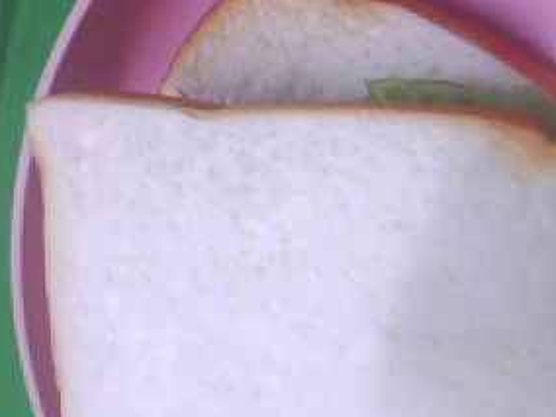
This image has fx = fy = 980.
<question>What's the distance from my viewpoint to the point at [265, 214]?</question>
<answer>0.180m</answer>
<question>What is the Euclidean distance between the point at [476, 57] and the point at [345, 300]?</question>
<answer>0.057m</answer>
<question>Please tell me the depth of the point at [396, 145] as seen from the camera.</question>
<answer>0.168m</answer>
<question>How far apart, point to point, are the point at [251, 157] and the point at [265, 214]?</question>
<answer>0.011m</answer>
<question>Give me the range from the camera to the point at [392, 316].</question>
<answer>0.172m</answer>
